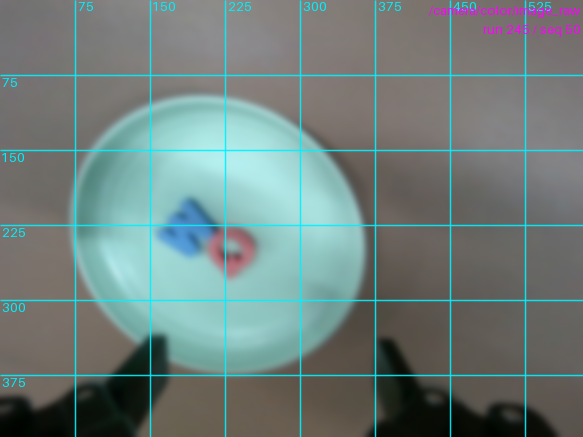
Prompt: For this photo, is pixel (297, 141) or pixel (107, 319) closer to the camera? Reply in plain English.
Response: Pixel (297, 141), I think.

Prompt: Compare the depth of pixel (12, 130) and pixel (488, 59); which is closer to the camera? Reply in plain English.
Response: Pixel (488, 59), by the look of it.

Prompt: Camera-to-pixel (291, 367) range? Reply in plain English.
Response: I'd estimate 29.9 centimeters.

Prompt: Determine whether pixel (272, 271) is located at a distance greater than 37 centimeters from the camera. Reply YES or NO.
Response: NO

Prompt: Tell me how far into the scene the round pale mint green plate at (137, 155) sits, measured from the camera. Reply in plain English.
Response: Close to 23.8 centimeters.

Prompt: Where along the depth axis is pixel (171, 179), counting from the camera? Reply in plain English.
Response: It's about 24.8 centimeters away.

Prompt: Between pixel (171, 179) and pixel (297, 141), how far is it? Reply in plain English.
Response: 9.5 centimeters or so.

